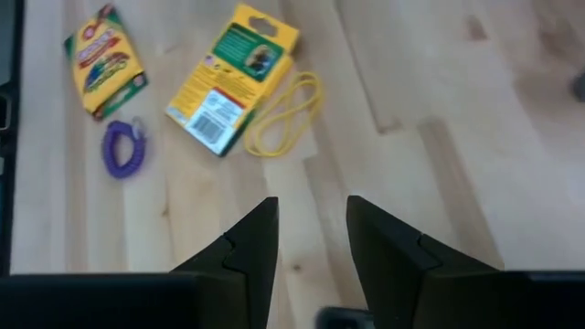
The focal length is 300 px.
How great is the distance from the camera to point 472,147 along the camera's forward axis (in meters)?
0.186

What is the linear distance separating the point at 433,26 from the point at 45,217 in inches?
14.95

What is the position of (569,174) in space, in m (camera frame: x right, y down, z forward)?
(0.159, 0.006, 0.168)

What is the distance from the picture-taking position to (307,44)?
0.239 m

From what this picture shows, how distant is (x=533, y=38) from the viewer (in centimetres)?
18.9

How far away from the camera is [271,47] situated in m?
0.236

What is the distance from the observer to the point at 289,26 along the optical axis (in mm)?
234

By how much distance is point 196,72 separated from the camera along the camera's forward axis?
253mm

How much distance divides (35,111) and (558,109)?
18.40 inches

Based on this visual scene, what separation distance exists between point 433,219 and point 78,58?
362mm

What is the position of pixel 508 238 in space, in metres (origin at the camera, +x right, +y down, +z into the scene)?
(0.125, 0.043, 0.170)

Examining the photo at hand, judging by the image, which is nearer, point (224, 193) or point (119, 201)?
point (224, 193)

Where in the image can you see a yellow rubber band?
(283, 113)

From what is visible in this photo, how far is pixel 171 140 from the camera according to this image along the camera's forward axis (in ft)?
0.851

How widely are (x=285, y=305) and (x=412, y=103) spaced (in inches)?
6.36

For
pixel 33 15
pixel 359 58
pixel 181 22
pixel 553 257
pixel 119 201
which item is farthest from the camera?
pixel 33 15

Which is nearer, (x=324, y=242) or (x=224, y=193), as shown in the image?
(x=324, y=242)

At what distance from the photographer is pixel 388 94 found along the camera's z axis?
8.26 inches
